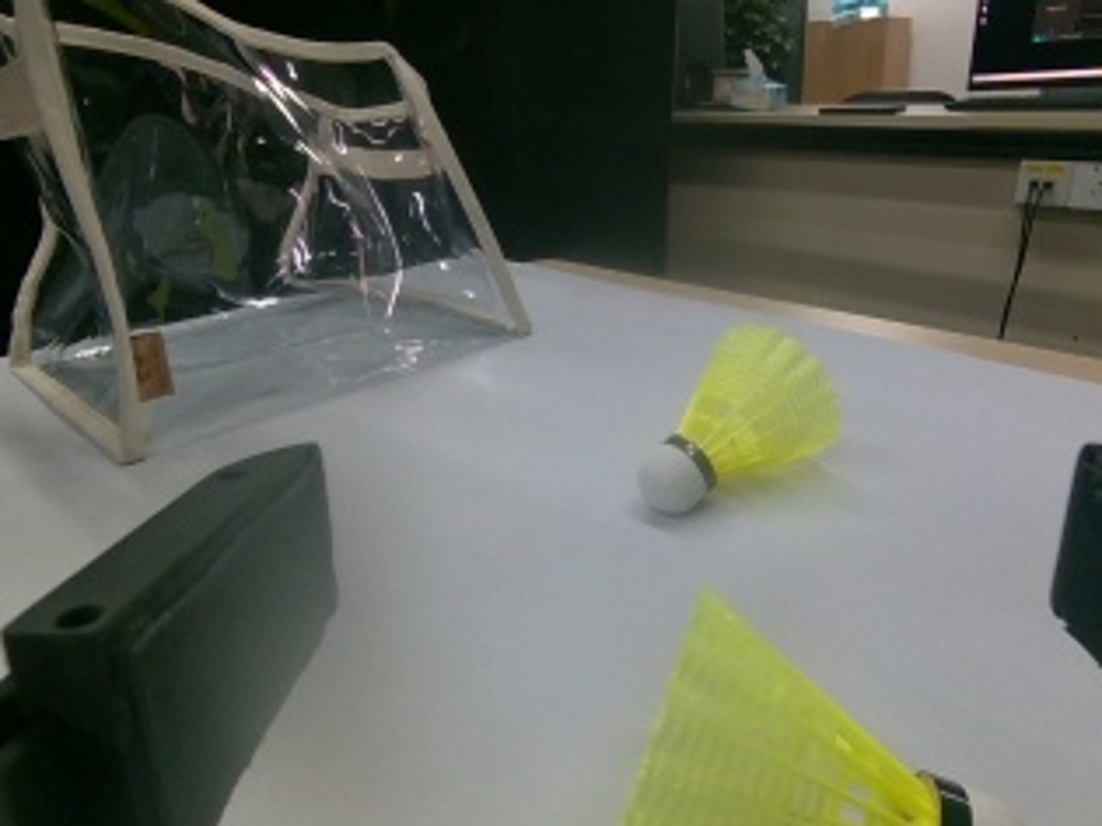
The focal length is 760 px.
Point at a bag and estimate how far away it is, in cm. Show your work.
Pixel: (271, 271)
Opposite edges: (42, 233), (432, 109)
Span in the image = √((432 − 42)² + (233 − 109)²) = 409 px
Actual span ≈ 23.0 cm
Distance from the camera = focal length × actual span / span in the image = 760 × 23.0 / 409 = 42.7 cm
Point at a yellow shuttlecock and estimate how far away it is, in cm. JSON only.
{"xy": [764, 768], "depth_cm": 13.7}
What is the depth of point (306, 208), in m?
0.457
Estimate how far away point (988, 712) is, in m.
0.199
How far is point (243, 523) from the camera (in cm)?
7.3
